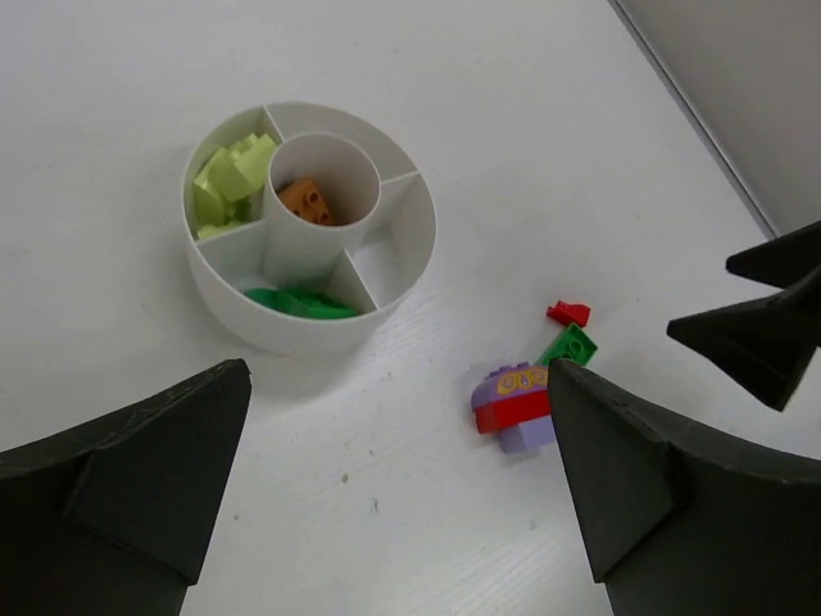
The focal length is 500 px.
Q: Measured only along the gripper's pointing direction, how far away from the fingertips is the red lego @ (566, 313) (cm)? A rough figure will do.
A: 19 centimetres.
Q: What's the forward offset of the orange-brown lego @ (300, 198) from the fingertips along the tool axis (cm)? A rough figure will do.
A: Approx. 16 centimetres.
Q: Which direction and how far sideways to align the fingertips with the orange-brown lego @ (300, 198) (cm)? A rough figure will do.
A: Close to 6 centimetres left.
